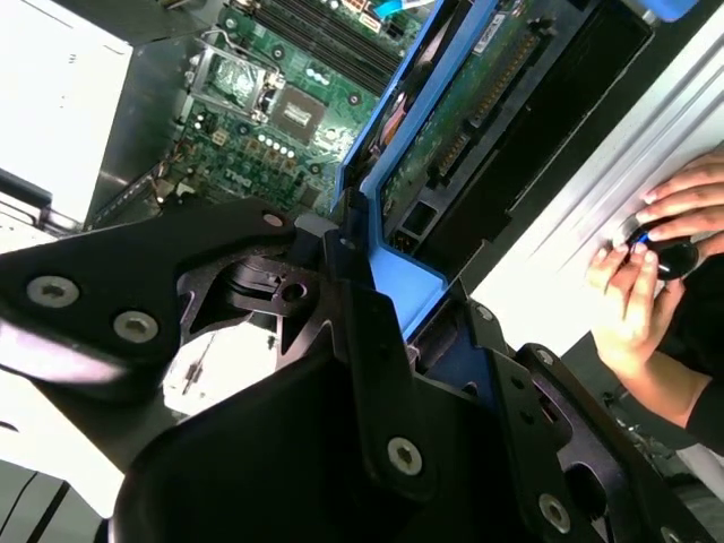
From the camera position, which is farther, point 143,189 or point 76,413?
point 143,189

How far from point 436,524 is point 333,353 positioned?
3.5 cm

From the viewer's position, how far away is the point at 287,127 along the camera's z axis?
1.343 feet

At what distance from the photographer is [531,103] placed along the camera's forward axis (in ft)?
0.382

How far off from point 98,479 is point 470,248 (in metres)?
0.110

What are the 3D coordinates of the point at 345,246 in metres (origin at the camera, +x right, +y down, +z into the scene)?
(-0.004, -0.006, 0.118)

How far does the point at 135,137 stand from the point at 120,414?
311 mm

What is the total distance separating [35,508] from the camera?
109.5 centimetres

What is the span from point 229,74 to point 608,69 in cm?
34.6

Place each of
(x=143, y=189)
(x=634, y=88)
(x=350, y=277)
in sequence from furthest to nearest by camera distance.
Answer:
(x=143, y=189) → (x=634, y=88) → (x=350, y=277)

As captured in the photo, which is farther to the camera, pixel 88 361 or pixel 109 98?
pixel 109 98

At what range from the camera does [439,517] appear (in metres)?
0.066

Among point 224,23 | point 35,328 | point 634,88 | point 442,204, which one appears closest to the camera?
point 35,328

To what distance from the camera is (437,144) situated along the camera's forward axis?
0.134 metres

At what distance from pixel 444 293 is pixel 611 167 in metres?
0.400

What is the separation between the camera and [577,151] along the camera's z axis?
261mm

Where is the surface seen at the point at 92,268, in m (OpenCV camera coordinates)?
(-0.044, 0.000, 0.073)

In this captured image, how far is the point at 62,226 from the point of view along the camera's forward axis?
30.8 centimetres

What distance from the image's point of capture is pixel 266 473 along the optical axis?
62 mm

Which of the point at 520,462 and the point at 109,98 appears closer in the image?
the point at 520,462

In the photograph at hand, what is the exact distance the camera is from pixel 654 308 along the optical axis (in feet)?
1.556

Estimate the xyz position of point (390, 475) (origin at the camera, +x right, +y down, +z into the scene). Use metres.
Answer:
(0.004, 0.029, 0.062)
